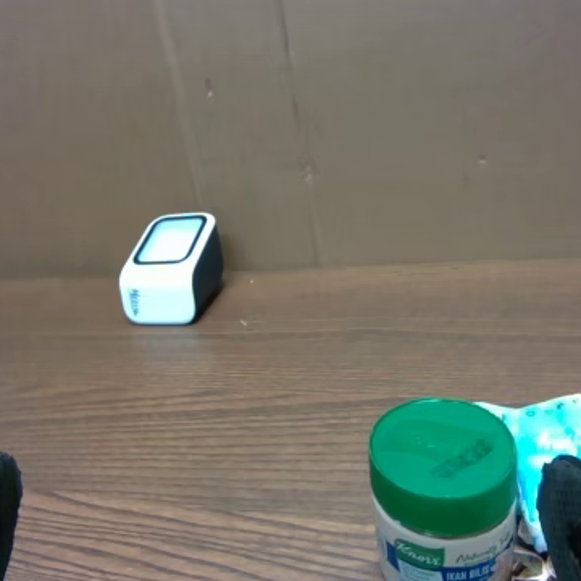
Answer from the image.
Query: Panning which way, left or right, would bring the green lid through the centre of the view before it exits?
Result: right
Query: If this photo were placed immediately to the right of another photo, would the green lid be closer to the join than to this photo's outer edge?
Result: no
